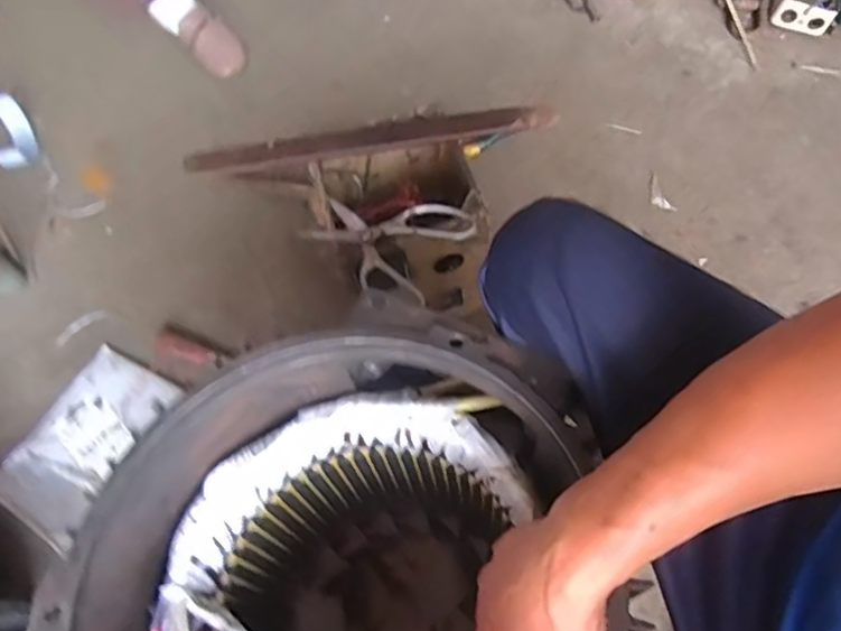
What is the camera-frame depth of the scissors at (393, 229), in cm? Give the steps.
Opposite edges: (327, 200), (477, 236)
Physical span parallel to the image plane ≈ 17.7 cm
Span in the image = sqrt((477 - 327)^2 + (236 - 200)^2) = 154 px
Focal length ≈ 660 px
Distance from the camera = focal length * physical span / span in the image = 660 * 17.7 / 154 = 75.9 cm
